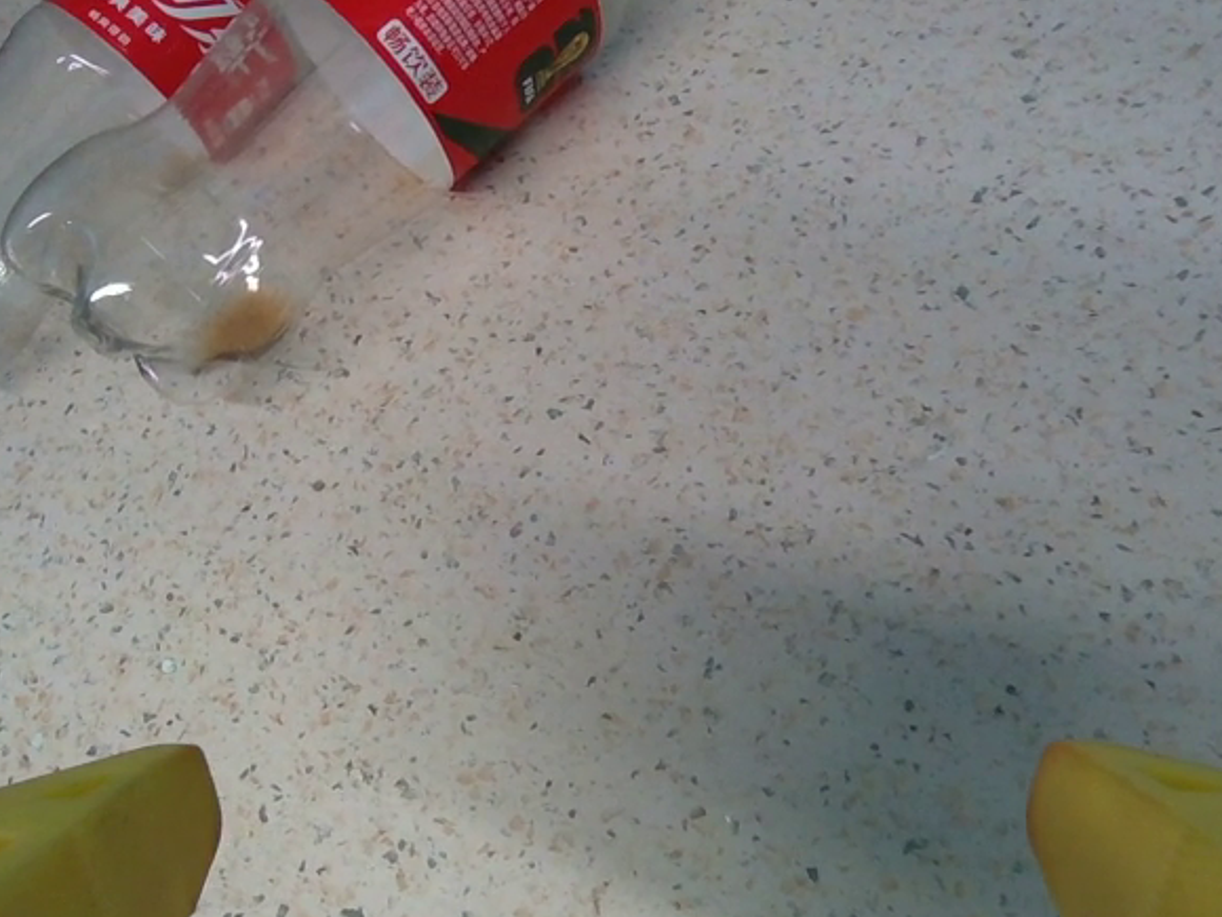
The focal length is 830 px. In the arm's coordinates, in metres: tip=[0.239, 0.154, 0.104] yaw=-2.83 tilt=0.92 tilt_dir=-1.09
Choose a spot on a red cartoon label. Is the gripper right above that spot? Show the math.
Red cartoon label: at (481, 41)
Spot straight below the gripper: (715, 826)
Gap right in the picture ≈ -0.044 m
Gap up in the picture ≈ 0.192 m
Picture right, in the arm's axes = (cos(yaw), sin(yaw)) = (cos(-2.83), sin(-2.83)) = (-0.952, -0.307)
Picture up, in the arm's axes = (-sin(yaw), cos(yaw)) = (0.307, -0.952)
Move = gap right × picture right + gap up × picture up = -0.044 × (-0.952, -0.307) + 0.192 × (0.307, -0.952) = (0.101, -0.169) m
Goal = tip + move = (0.239, 0.154) + (0.101, -0.169) = (0.340, -0.015) m
Distance to move = √(0.101² + (-0.169)²) = 0.197 m
Lined up (within 0.02 m)? 0.197 ≥ 0.02, so no
